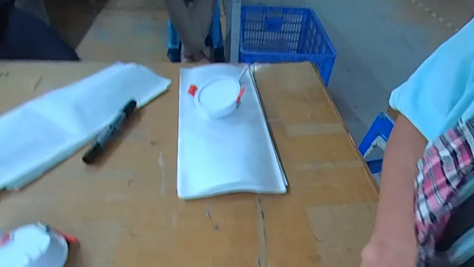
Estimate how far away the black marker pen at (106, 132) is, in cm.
46.7
